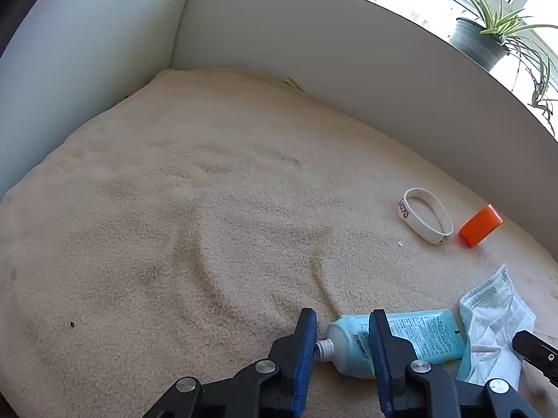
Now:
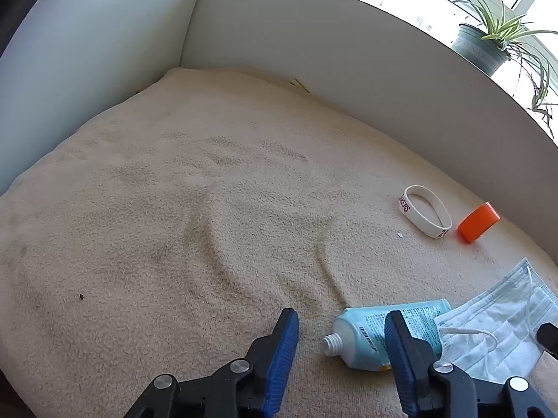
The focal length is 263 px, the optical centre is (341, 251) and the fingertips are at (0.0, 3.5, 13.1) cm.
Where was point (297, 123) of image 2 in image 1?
[291, 125]
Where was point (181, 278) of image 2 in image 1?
[171, 302]
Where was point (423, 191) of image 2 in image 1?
[423, 193]
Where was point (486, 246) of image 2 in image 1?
[488, 250]
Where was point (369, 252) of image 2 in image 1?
[368, 264]
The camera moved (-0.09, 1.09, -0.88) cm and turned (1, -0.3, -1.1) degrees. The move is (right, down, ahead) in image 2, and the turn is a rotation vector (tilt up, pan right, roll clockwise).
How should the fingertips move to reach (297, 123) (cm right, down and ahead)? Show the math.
In image 1: (291, 125)
Lens distortion: too large to triangulate
Depth by eye ≈ 26.5 cm
Right of the camera ≈ -4.8 cm
Down from the camera ≈ -14.2 cm
From the fingertips = (right, down, depth) - fingertips = (-4.8, -14.2, 26.5) - (0.0, 3.5, 13.1) = (-4.8, -17.7, 13.4) cm
Between the fingers? no
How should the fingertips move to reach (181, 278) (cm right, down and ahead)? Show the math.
In image 1: (171, 302)
Lens distortion: too large to triangulate
Depth by eye ≈ 11.3 cm
Right of the camera ≈ -7.9 cm
Down from the camera ≈ 1.3 cm
From the fingertips = (right, down, depth) - fingertips = (-7.9, 1.3, 11.3) - (0.0, 3.5, 13.1) = (-7.9, -2.2, -1.8) cm
Between the fingers? no
